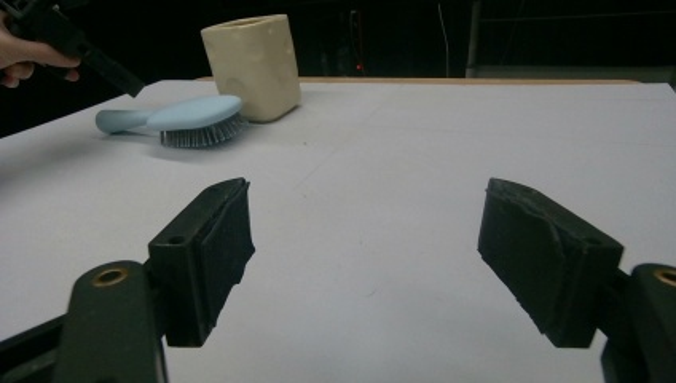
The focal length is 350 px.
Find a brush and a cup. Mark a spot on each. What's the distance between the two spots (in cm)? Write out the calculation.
Brush: at (200, 122), depth ≈ 33.8 cm
Cup: at (247, 43), depth ≈ 36.3 cm
Offset across the image ≈ 9.6 cm
Depth offset = 36.3 - 33.8 = 2.5 cm
Total distance = √(offset across the image² + depth offset²) = √(9.6² + 2.5²) = 9.9 cm
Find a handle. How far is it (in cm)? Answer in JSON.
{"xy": [115, 122], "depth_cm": 42.5}
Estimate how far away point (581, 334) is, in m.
0.07
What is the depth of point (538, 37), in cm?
139.4
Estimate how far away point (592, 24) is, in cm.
129.1
